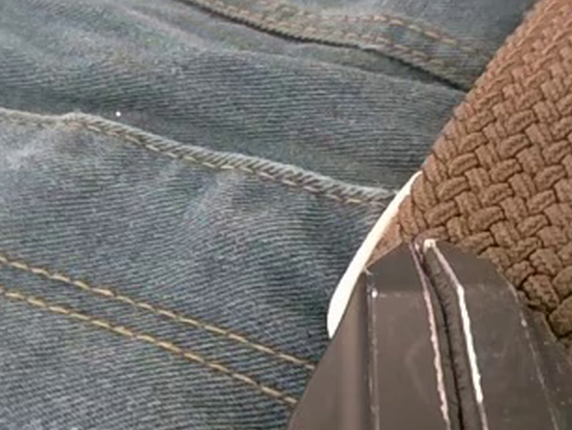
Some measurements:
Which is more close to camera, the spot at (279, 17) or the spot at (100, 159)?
The spot at (100, 159).
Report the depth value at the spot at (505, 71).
Approximately 113 mm.
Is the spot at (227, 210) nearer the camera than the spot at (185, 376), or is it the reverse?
The spot at (185, 376).
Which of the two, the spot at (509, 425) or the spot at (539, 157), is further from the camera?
The spot at (539, 157).
